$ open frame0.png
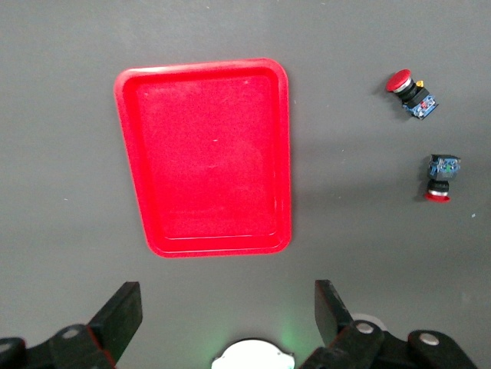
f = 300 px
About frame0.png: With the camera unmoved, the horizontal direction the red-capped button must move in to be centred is left.
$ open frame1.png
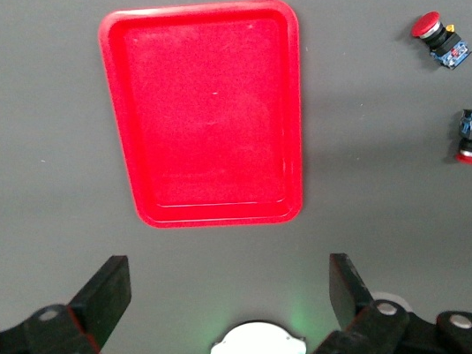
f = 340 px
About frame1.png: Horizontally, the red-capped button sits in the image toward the right.
